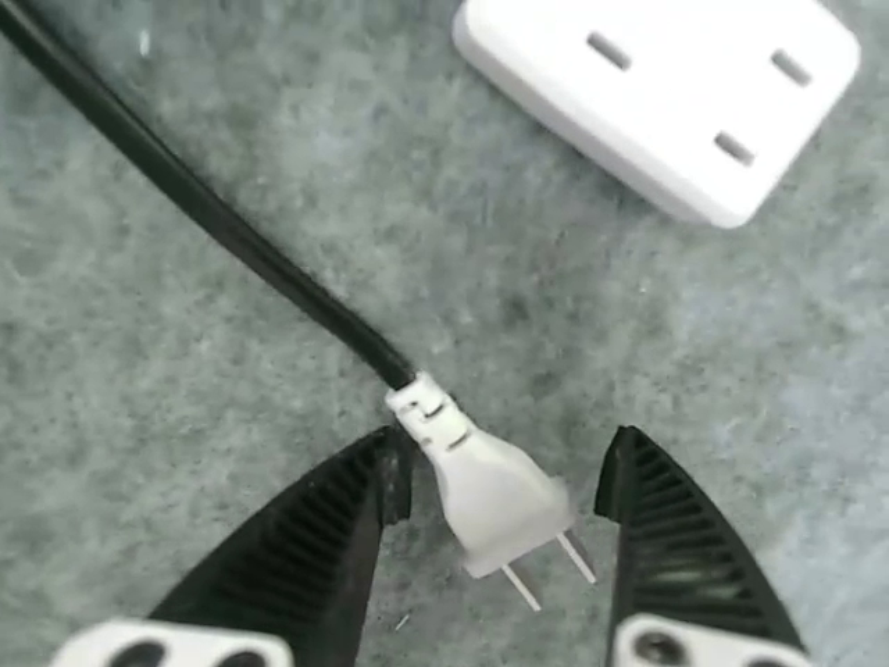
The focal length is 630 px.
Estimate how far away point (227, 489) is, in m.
0.12
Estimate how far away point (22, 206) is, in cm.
9.1
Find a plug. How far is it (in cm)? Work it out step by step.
Pixel: (504, 506)
Edge pixels: (443, 508), (535, 465)
Apparent size = sqrt((535 - 443)^2 + (508 - 465)^2) = 102 px
Physical size ≈ 1.9 cm
Distance from the camera = focal length * physical size / apparent size = 630 * 1.9 / 102 = 11.7 cm
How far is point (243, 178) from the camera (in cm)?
9.7
